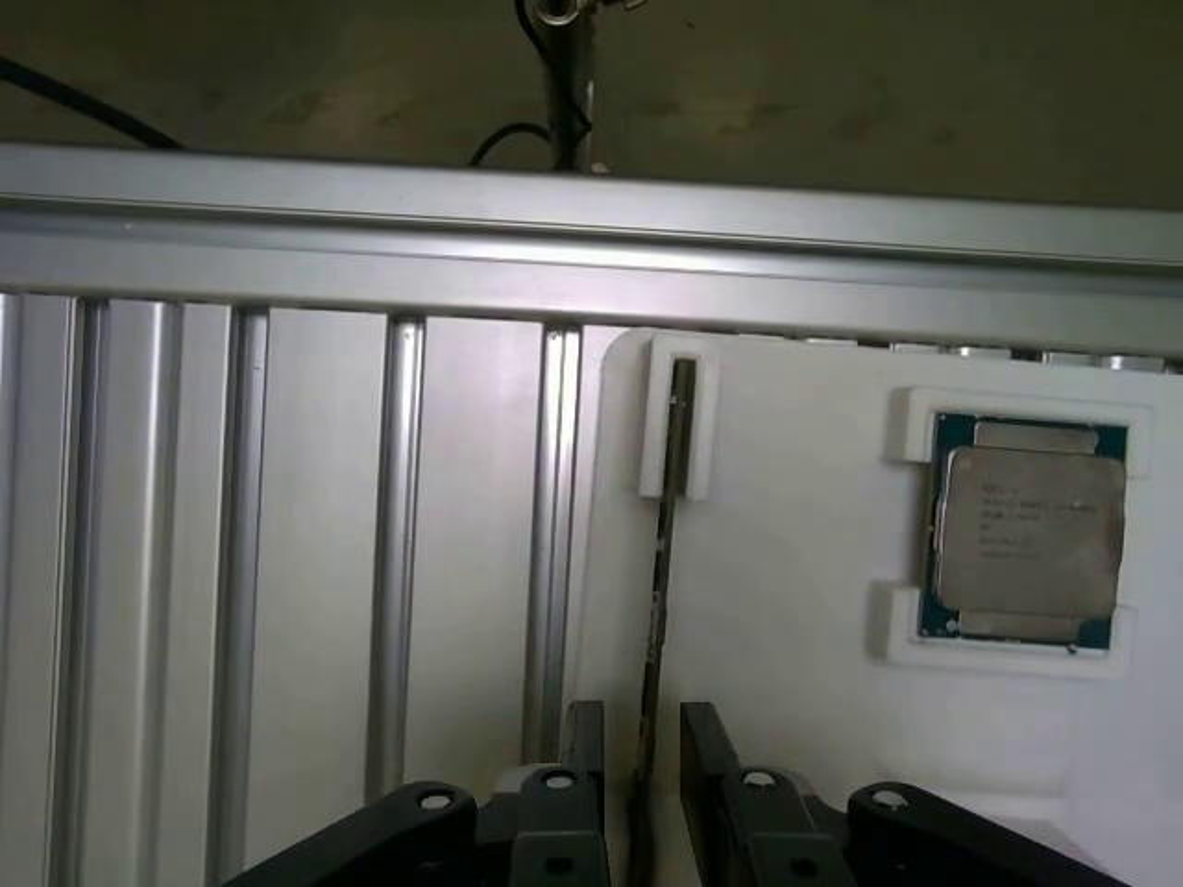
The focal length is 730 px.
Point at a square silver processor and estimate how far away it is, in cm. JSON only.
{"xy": [1028, 522], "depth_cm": 16.4}
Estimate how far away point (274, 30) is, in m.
1.052
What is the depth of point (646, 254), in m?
0.187
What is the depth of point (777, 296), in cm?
18.4
